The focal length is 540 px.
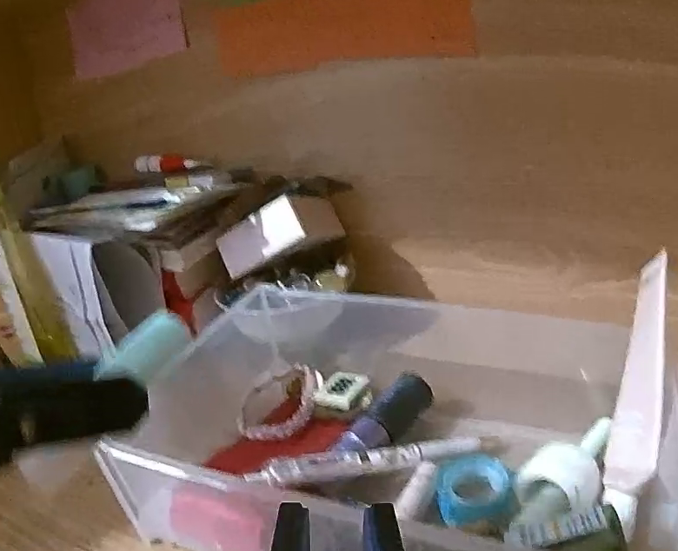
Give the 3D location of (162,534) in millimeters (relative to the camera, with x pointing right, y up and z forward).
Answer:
(-95, -135, 252)

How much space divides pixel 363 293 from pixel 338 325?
0.13 m

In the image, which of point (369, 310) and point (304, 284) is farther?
point (304, 284)

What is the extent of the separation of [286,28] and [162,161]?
171mm

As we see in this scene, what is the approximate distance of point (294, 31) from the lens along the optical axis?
39.3cm

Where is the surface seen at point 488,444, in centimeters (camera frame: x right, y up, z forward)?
(8.9, -9.7, 29.8)

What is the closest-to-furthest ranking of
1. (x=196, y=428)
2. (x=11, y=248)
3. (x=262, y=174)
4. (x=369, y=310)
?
(x=196, y=428)
(x=369, y=310)
(x=11, y=248)
(x=262, y=174)

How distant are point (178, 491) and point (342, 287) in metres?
0.21

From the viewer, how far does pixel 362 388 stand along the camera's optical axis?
12.98 inches

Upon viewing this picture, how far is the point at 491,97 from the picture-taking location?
14.04 inches

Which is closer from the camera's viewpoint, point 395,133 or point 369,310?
point 369,310

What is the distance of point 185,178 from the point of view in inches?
17.04

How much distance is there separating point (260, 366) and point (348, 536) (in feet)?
0.60

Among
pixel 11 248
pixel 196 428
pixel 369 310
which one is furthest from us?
pixel 11 248

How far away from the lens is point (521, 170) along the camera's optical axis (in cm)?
36.9

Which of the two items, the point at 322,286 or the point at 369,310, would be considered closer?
the point at 369,310

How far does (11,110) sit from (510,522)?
60.3 centimetres

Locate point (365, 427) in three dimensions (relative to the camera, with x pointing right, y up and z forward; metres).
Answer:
(0.015, -0.083, 0.288)

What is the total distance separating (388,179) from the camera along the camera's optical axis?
16.36 inches

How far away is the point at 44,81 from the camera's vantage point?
509mm

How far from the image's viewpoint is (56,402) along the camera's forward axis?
12.5 centimetres

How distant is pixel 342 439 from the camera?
28.4 cm

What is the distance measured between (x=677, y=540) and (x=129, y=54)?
54.0 cm
